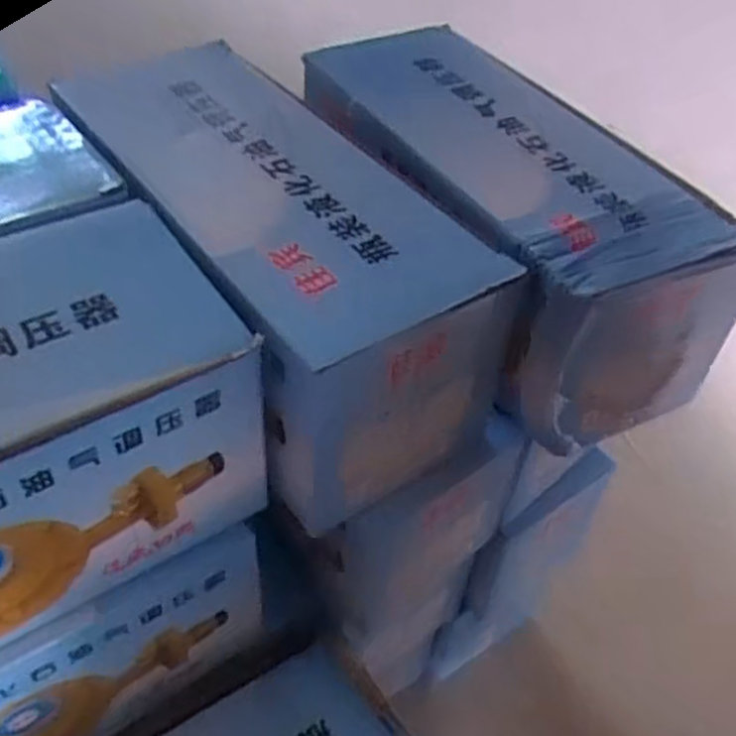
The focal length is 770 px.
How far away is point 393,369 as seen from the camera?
21.3 cm

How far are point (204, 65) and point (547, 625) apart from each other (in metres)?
0.37

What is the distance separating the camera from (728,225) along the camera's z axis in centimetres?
25.2

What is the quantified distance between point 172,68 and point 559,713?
0.37 m

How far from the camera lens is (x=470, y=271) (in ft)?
0.72

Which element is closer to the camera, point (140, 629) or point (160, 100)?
point (140, 629)

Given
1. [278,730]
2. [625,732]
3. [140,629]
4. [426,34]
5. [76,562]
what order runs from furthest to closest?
[625,732], [426,34], [278,730], [140,629], [76,562]

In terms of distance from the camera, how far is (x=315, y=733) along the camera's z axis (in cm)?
27.6

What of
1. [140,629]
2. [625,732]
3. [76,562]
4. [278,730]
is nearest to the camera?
[76,562]

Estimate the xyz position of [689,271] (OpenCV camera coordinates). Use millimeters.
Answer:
(99, -30, 238)

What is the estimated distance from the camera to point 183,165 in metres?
0.26

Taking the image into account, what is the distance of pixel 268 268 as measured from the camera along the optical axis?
0.712 ft

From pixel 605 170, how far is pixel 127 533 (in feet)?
0.64

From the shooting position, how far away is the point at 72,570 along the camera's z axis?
0.681 ft

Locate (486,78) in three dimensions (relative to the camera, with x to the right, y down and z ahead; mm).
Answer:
(47, -114, 305)

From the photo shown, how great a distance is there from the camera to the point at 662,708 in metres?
0.43

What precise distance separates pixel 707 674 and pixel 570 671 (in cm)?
8.6

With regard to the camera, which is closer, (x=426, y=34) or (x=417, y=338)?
(x=417, y=338)

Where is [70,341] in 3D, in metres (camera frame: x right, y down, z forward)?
(-0.074, -0.007, 0.194)

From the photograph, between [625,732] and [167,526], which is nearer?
[167,526]

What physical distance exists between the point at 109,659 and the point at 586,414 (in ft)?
0.57

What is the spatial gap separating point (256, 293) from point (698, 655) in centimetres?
40.0

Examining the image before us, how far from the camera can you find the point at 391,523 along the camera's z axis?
264mm
